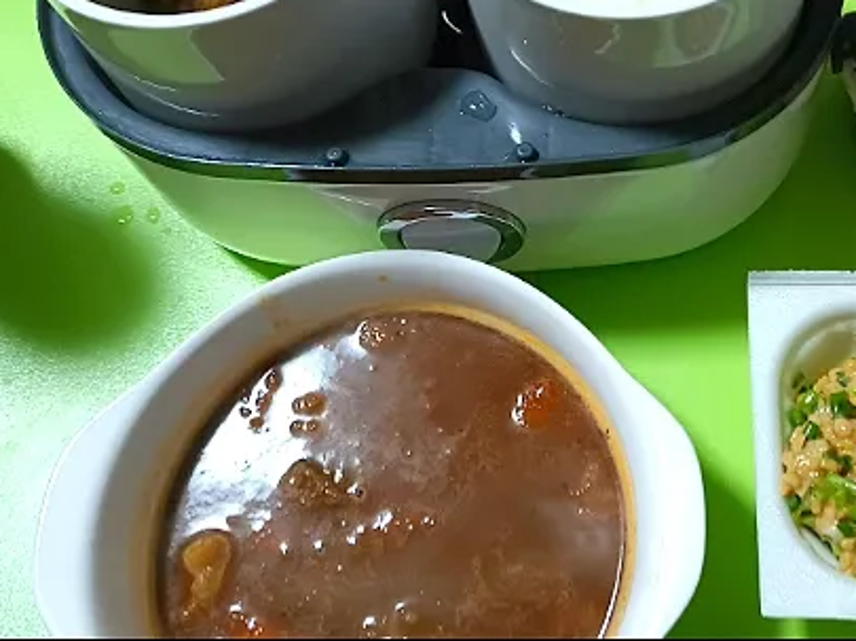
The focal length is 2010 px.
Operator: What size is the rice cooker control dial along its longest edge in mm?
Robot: 42 millimetres
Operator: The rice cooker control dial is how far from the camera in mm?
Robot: 580 millimetres
